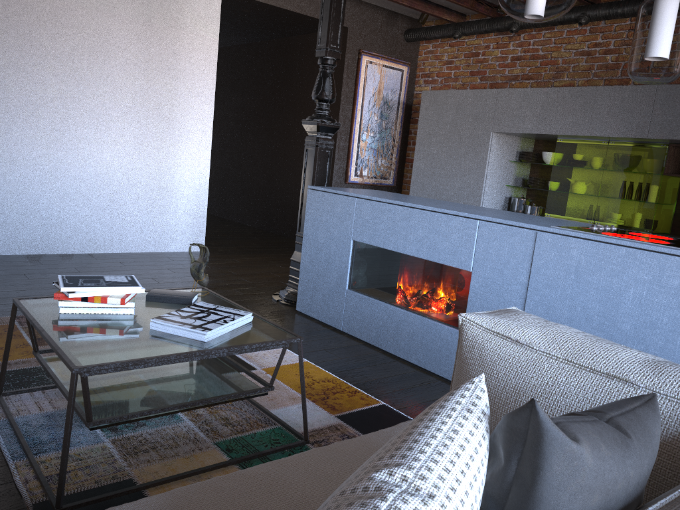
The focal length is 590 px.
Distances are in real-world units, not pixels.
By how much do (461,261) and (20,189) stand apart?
3634 mm

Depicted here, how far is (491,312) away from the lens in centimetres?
170

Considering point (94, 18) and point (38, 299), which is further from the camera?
point (94, 18)

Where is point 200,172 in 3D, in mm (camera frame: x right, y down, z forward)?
(-1318, -819, 5577)

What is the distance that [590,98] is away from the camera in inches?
185

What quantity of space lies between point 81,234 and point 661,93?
4696 mm

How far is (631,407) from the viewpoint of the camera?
3.08 feet

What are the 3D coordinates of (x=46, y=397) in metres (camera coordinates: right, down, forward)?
(-1.13, 0.53, 2.27)

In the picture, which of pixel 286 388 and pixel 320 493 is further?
pixel 286 388

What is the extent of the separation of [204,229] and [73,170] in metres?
1.31

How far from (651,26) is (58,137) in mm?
4262

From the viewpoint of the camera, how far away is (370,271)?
11.0ft

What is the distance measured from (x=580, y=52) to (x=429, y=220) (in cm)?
352

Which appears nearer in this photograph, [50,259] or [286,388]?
[286,388]

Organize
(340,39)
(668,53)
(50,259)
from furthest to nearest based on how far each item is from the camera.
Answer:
(50,259)
(340,39)
(668,53)

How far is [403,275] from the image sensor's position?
125 inches

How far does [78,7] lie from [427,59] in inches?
152

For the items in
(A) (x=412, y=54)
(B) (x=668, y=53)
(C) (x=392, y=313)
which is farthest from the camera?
(A) (x=412, y=54)

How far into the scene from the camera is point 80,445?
6.41 ft

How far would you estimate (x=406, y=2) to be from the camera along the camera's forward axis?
590cm

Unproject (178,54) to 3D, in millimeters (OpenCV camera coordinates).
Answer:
(-1434, -1815, 5222)

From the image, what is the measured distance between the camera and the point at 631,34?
16.8ft

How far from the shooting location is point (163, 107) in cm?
523
